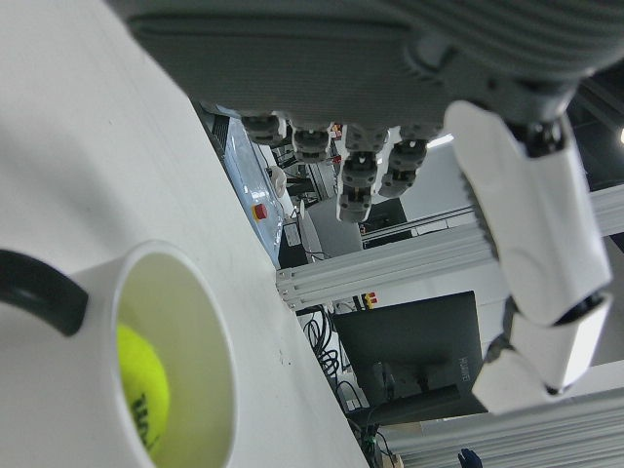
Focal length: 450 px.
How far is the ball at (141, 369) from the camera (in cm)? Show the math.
Actual span ≈ 5.2 cm
Endpoints: (133, 330), (158, 441)
Span in pixels = √((158 - 133)² + (441 - 330)²) = 114 px
Distance from the camera = focal length · actual span / span in pixels = 450 · 5.2 / 114 = 20.5 cm
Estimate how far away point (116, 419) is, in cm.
13.9
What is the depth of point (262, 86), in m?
0.09
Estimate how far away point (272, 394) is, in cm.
53.8
